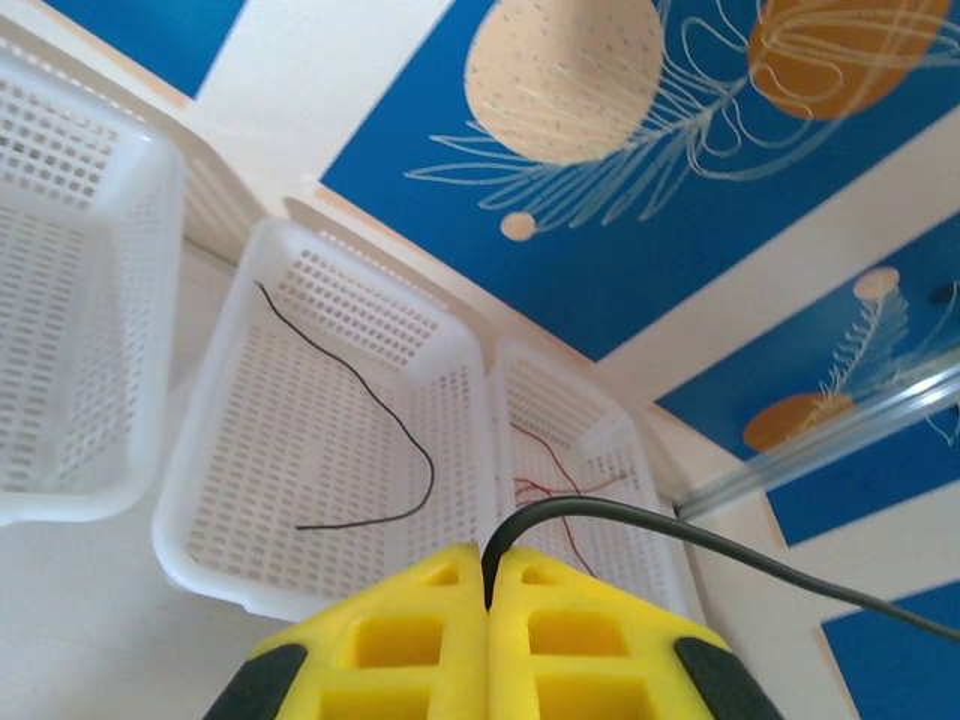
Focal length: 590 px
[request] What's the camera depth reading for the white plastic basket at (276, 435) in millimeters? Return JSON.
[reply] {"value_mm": 525}
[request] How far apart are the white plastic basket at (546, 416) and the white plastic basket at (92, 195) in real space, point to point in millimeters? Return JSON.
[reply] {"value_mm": 551}
